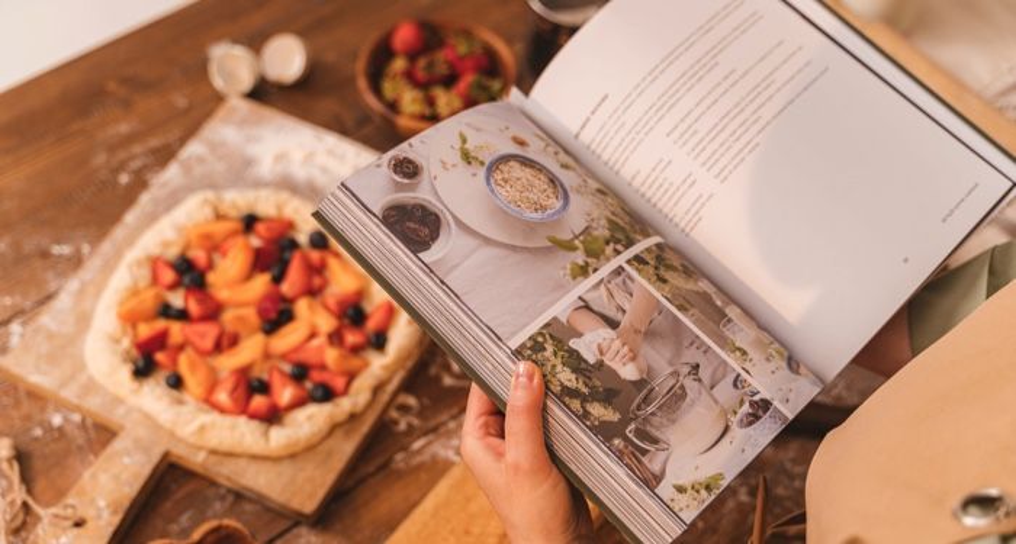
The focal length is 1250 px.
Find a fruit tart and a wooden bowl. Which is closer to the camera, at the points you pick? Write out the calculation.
Fruit tart: pixel (244, 325), depth ≈ 99.4 cm
Wooden bowl: pixel (382, 55), depth ≈ 110.5 cm
Compare the depths: 99.4 < 110.5
Closer: fruit tart
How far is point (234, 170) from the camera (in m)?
1.07
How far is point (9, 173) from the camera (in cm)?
105.2
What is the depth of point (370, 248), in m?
0.75
